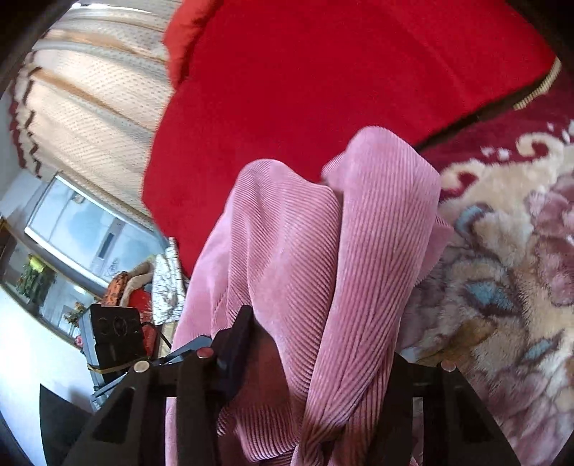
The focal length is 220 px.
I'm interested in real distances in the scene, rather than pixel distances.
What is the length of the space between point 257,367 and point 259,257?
53 millimetres

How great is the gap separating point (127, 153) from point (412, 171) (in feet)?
4.118

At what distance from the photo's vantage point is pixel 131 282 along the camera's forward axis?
83.1cm

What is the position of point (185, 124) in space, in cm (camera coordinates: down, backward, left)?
(-35.1, -47.8, 28.8)

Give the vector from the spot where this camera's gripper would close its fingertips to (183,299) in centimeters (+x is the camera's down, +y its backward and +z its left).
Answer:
(14.8, -65.9, 42.5)

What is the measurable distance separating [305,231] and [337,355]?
5.1 cm

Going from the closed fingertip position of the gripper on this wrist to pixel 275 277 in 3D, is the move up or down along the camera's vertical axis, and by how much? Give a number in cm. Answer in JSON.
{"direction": "up", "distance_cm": 2.6}

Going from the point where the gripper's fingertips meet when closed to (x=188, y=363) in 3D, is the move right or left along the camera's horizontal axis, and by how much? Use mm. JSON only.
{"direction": "left", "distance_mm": 41}

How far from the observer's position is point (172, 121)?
502 mm

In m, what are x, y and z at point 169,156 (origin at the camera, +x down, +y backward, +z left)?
(-0.311, -0.584, 0.390)

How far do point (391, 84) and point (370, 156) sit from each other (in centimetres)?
24.3

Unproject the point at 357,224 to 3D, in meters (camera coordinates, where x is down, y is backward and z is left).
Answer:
(-0.010, -0.077, -0.024)

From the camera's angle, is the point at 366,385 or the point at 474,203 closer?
the point at 366,385

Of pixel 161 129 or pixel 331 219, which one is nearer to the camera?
pixel 331 219

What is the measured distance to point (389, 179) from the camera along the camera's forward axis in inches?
2.99

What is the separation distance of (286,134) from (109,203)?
4.663 feet

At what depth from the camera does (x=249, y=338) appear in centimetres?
9.5

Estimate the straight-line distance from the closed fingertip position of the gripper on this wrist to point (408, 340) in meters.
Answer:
0.092

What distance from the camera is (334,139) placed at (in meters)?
0.301

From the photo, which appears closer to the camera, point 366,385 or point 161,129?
point 366,385

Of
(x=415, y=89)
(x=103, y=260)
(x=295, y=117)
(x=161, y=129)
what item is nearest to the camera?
(x=415, y=89)

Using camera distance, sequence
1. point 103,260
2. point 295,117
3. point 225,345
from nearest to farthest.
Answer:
point 225,345 < point 295,117 < point 103,260

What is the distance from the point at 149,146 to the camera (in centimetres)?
80.6

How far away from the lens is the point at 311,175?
35.7cm

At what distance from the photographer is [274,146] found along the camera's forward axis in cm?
37.2

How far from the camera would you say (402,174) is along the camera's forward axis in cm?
7.5

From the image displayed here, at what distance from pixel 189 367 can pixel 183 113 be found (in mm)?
633
